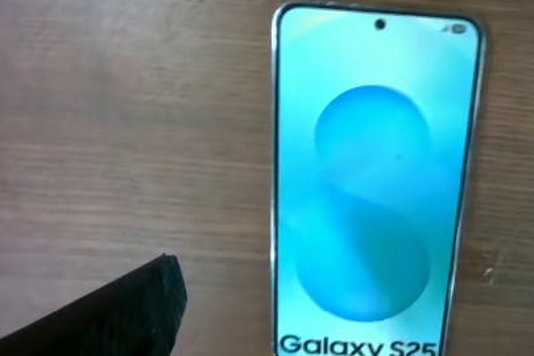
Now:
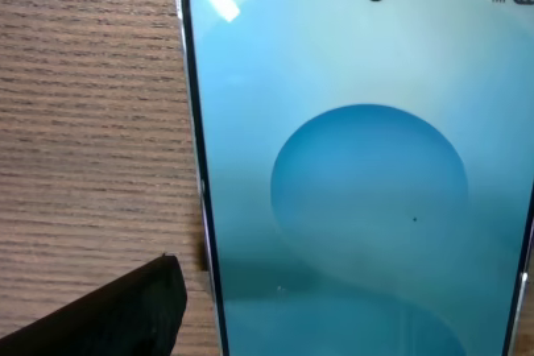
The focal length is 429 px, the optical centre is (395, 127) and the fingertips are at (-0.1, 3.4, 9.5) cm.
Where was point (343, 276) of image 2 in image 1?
[352, 190]
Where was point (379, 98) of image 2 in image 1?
[380, 82]
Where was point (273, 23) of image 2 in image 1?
[324, 40]
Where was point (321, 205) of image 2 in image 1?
[343, 145]
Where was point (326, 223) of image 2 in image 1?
[346, 156]
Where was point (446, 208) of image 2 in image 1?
[415, 150]
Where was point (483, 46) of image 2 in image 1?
[436, 55]
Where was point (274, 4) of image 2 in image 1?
[326, 30]
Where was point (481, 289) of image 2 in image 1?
[435, 204]
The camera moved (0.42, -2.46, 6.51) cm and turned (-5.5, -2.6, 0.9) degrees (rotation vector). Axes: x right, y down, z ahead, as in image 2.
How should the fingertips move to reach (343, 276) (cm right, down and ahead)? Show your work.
In image 1: (352, 190)
Lens distortion: small
Without the rotation = (352, 190) rotated by (5.5, 2.6, -0.9) degrees = (373, 149)
Shift in y = 149 - 276 = -127 px
Pixels from centre = 149 - 127 = 22 px
Depth = (focal length · move down - pixels from centre · move ahead) / shift = (429 · (-2.46) - 22 · 6.51) / (-127) = (-1055.34 - 143.22) / (-127) = -1198.56 / (-127) = 9.4 cm
Right of the camera = (x - centre x) · depth / focal length = (343 - 395) · 9.4 / 429 = -1.1 cm
Down from the camera = (y - centre y) · depth / focal length = (276 - 127) · 9.4 / 429 = 3.3 cm
From the fingertips = (right, down, depth) - fingertips = (-1.1, 3.3, 9.4) - (-0.1, 3.4, 9.5) = (-1.0, -0.1, -0.1) cm
If I closed now, would that point be between the fingertips? yes
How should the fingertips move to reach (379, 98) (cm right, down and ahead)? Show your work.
In image 1: (380, 82)
Lens distortion: small
Without the rotation = (380, 82) rotated by (5.5, 2.6, -0.9) degrees = (398, 40)
Shift in y = 40 - 98 = -58 px
Pixels from centre = 40 - 127 = -87 px
Depth = (focal length · move down - pixels from centre · move ahead) / shift = (429 · (-2.46) - (-87) · 6.51) / (-58) = (-1055.34 - (-566.37)) / (-58) = -488.97 / (-58) = 8.4 cm
Right of the camera = (x - centre x) · depth / focal length = (379 - 395) · 8.4 / 429 = -0.3 cm
Down from the camera = (y - centre y) · depth / focal length = (98 - 127) · 8.4 / 429 = -0.6 cm
From the fingertips = (right, down, depth) - fingertips = (-0.3, -0.6, 8.4) - (-0.1, 3.4, 9.5) = (-0.2, -4.0, -1.1) cm
If I closed now, would that point be between the fingertips? no
